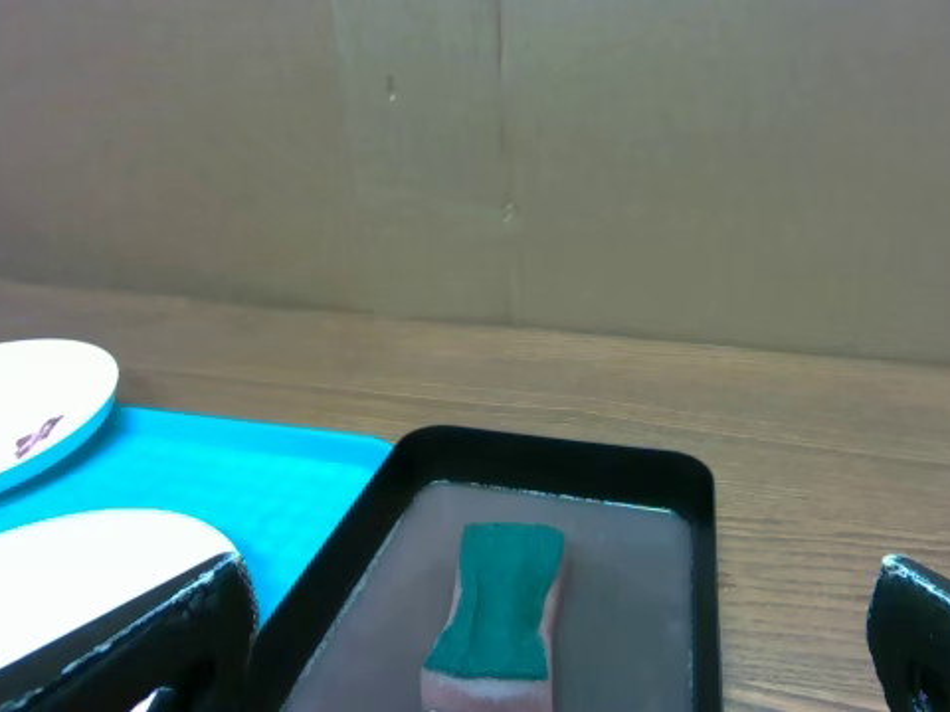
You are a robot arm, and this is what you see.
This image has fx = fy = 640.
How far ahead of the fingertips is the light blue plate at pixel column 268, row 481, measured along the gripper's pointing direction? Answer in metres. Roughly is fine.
About 0.27 metres
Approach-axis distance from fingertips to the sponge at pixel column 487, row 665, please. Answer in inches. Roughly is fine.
About 4 inches
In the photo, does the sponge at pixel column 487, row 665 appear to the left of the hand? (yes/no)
Yes
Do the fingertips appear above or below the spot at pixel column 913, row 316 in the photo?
Below
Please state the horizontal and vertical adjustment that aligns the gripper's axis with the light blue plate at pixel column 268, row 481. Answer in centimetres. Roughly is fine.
Left by 19 centimetres and down by 18 centimetres
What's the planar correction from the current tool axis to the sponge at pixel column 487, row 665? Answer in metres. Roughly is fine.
Left by 0.03 metres and down by 0.15 metres
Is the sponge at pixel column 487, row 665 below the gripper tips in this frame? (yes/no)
Yes
